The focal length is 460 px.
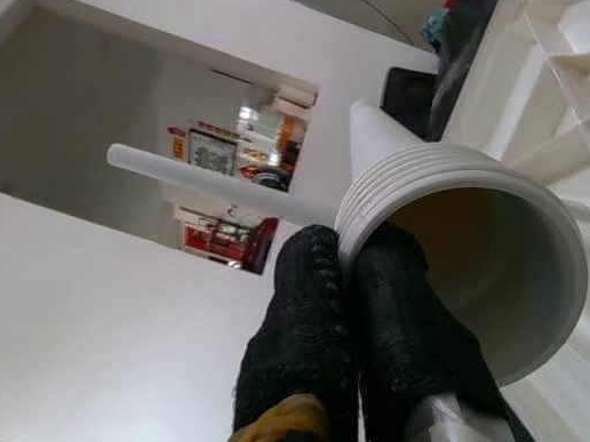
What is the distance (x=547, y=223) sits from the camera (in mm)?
83

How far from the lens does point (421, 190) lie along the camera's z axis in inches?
3.22

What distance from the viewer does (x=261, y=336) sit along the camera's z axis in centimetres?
6.5

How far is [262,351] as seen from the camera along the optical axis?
0.063 meters

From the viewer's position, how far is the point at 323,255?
78 millimetres

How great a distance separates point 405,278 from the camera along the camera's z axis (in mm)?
70

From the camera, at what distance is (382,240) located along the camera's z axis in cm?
8.2

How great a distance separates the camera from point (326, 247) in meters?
0.080

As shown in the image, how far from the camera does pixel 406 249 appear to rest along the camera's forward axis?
78 millimetres
